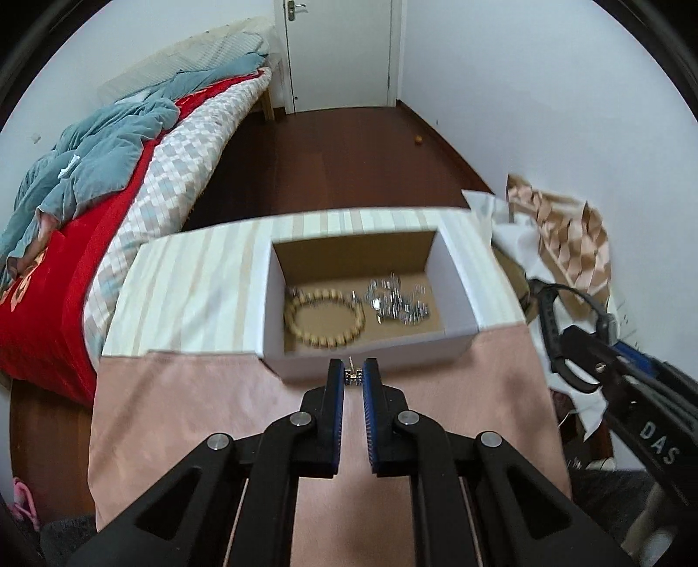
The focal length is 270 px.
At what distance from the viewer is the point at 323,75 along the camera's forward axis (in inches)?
61.64

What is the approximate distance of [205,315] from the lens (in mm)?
282

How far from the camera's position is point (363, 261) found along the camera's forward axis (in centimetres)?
29.0

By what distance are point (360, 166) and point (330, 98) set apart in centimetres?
109.9

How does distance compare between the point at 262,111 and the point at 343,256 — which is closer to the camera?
the point at 343,256

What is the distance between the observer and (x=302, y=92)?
1669mm

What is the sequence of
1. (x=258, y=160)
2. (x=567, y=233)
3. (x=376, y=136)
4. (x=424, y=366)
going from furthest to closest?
1. (x=376, y=136)
2. (x=258, y=160)
3. (x=567, y=233)
4. (x=424, y=366)

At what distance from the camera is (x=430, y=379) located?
0.248m

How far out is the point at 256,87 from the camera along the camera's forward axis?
3.329ft

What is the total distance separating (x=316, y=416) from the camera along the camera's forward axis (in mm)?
77

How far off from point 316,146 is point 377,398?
162.3 cm

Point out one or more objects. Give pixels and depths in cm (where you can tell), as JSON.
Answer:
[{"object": "bed", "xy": [108, 175]}, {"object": "small metal earring", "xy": [353, 376]}, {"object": "wooden bead bracelet", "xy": [324, 319]}, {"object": "white cardboard box", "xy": [407, 353], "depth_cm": 21.8}, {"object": "pale striped cloth", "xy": [196, 284], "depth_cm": 31.2}, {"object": "pink cloth", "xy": [183, 393], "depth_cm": 23.3}]

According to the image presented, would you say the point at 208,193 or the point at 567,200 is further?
the point at 208,193

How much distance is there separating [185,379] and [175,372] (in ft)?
0.054

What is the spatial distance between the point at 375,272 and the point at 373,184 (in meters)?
0.997

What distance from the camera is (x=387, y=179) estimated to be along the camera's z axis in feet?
3.930

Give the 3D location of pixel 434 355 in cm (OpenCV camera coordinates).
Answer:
(7.8, 5.5, 23.6)

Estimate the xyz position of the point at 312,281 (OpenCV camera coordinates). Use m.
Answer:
(-0.044, -0.018, 0.308)
